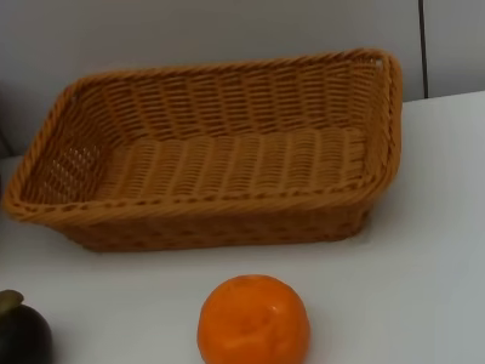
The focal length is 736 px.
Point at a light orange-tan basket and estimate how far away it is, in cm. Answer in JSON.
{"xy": [208, 159], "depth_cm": 65.2}
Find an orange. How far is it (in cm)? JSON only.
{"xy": [254, 333], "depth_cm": 44.5}
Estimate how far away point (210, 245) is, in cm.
57.0
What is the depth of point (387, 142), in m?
0.527
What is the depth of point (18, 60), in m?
0.672
